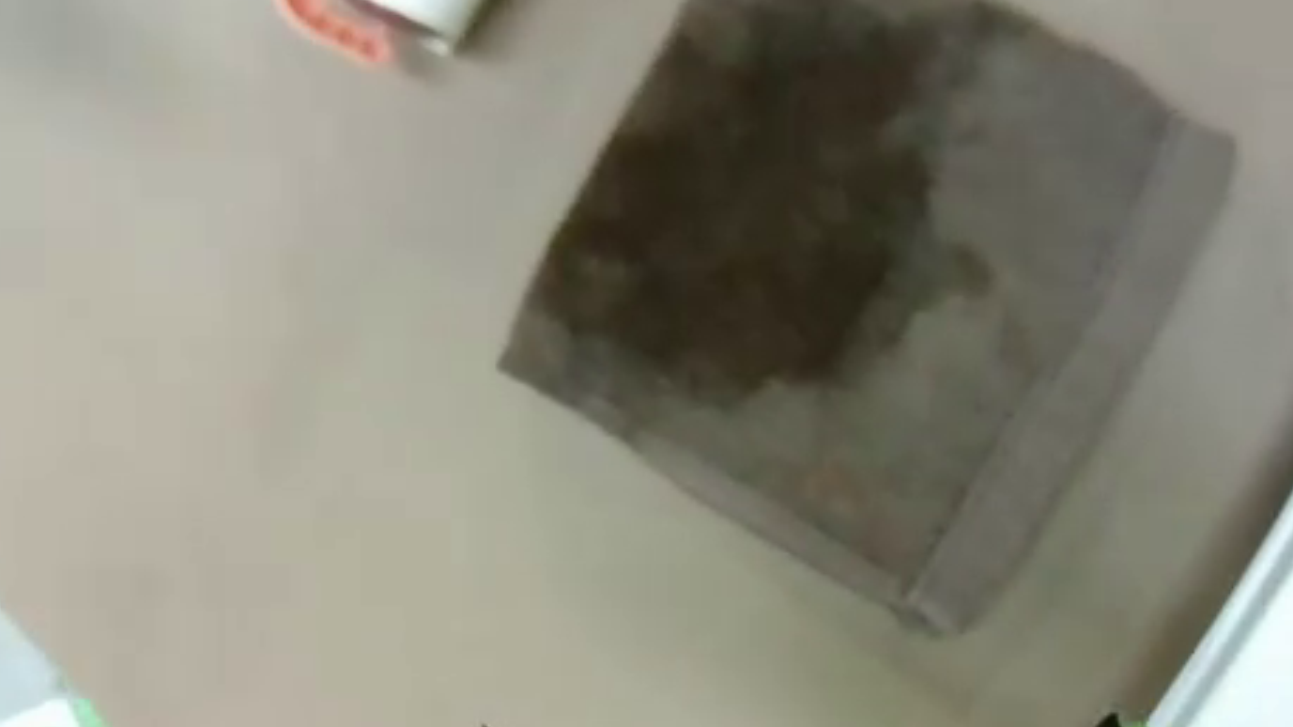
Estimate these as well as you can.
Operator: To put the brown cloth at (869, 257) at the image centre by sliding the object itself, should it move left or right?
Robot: Left
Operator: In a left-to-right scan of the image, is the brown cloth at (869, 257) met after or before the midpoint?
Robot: After
